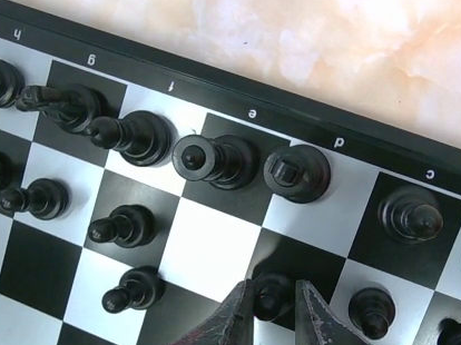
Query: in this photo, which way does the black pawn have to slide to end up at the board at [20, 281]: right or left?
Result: left
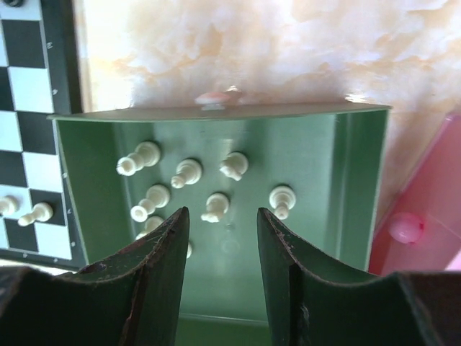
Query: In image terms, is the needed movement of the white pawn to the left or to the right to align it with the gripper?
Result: right
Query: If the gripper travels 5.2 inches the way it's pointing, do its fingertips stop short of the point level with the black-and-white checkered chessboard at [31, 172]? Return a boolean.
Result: false
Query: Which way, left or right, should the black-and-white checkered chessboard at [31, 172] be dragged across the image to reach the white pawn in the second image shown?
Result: right
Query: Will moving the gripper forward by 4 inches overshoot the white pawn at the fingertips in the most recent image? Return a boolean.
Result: true
